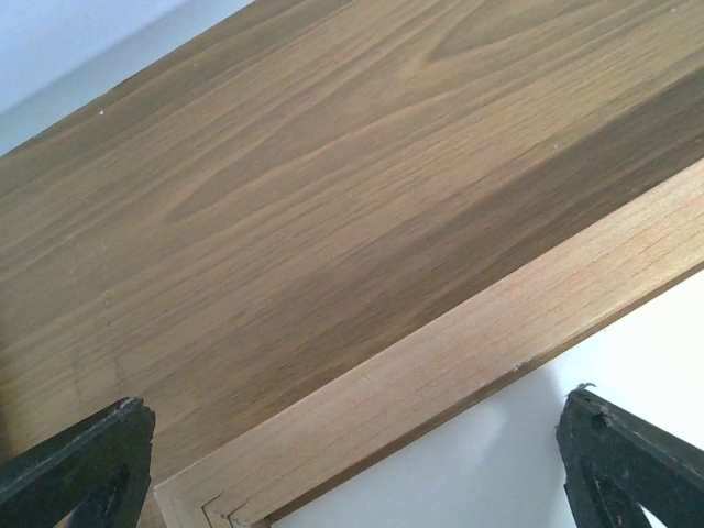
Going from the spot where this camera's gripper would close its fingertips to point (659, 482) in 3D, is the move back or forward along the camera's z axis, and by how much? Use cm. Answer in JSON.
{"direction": "back", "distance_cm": 3.2}

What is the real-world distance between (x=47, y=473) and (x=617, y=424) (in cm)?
9.3

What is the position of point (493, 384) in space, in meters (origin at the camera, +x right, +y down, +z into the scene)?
(0.032, 0.026, 0.096)

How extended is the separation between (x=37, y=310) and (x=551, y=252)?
0.519 feet

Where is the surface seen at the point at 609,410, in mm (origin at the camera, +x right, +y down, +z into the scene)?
(49, 27, 80)

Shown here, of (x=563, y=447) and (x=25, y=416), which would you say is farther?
(x=25, y=416)

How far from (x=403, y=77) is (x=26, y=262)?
0.469ft

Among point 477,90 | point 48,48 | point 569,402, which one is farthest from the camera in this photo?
point 48,48

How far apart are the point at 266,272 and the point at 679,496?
10.7cm

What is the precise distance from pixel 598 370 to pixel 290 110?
0.396ft

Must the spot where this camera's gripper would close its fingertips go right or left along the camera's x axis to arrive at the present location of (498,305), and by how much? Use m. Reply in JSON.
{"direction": "right", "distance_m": 0.033}

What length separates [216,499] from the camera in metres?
0.10

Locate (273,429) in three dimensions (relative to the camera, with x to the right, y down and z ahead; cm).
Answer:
(-1.8, 3.7, 10.0)

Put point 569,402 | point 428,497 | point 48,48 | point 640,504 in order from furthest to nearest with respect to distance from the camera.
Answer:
point 48,48, point 428,497, point 569,402, point 640,504

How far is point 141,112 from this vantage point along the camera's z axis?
154 mm

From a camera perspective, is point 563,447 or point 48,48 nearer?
point 563,447

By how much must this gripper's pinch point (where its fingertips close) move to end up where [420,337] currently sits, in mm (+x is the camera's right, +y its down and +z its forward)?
(15, -18, 4)

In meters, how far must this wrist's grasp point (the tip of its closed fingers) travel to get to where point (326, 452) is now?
0.01

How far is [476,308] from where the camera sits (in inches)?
3.88

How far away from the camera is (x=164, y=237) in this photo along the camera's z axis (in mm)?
141

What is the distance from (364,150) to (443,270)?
1.80 inches

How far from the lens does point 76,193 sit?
5.94 inches

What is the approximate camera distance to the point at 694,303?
0.365 ft

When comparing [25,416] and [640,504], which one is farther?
[25,416]

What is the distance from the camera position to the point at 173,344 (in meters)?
0.13

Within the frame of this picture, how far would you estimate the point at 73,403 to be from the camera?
0.13m

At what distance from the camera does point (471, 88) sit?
5.35 inches
